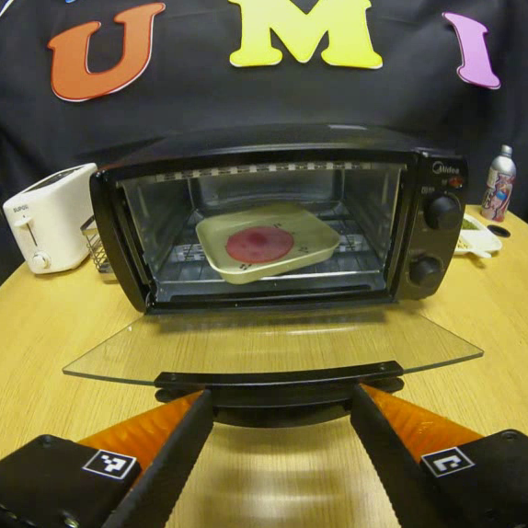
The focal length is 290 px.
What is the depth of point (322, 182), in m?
0.45
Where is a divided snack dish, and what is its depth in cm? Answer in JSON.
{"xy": [477, 242], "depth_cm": 37.7}
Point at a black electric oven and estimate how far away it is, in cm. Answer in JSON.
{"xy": [436, 210], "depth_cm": 21.3}
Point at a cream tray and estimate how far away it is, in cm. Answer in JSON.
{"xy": [309, 230], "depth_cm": 31.7}
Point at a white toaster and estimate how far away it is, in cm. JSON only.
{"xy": [52, 219], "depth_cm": 32.2}
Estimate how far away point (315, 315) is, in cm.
29.5
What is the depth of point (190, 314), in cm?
30.1
